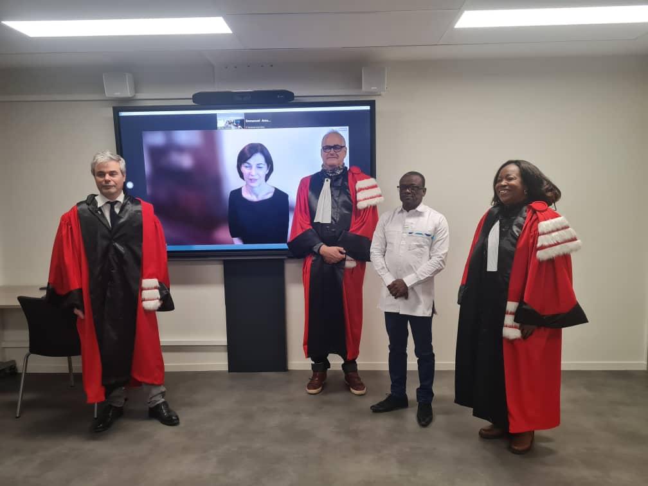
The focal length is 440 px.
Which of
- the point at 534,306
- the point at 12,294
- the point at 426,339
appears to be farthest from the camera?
the point at 12,294

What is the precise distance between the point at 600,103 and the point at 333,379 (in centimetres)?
311

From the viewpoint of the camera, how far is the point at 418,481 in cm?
225

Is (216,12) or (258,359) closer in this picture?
(216,12)

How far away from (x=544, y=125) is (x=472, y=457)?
8.57 ft

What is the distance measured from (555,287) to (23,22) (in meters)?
3.46

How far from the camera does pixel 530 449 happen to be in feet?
8.28

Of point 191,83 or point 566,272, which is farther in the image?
point 191,83

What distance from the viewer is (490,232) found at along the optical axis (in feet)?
8.30

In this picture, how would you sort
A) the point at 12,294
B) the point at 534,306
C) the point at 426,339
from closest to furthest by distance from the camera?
1. the point at 534,306
2. the point at 426,339
3. the point at 12,294

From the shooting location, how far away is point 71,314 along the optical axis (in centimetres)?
283

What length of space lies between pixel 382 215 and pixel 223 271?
5.07 ft

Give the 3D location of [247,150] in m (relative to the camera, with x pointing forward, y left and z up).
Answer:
(3.58, 0.62, 0.76)

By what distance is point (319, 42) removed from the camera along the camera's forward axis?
309 cm

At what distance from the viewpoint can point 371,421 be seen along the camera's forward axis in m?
2.87

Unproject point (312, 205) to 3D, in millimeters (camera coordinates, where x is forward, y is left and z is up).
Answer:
(3336, 86, 287)

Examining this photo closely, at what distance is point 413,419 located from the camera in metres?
2.87

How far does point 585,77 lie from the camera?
3.51m

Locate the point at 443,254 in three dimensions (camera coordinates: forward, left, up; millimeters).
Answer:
(2723, -743, -74)

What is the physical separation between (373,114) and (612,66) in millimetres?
1958

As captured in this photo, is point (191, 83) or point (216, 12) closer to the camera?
point (216, 12)

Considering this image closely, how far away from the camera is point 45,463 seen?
2475mm

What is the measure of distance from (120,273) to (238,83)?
71.8 inches
